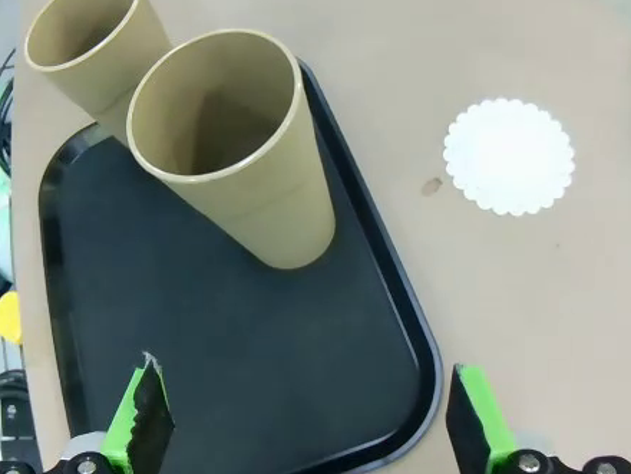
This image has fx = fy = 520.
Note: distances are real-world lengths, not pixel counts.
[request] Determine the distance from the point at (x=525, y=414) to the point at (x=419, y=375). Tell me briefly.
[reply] Just about 7.3 centimetres.
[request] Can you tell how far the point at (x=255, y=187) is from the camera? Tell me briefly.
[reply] The point at (x=255, y=187) sits about 22.7 centimetres away.
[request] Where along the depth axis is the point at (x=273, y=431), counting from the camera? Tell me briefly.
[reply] 32.2 centimetres.
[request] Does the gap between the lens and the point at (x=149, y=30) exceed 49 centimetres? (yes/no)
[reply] No
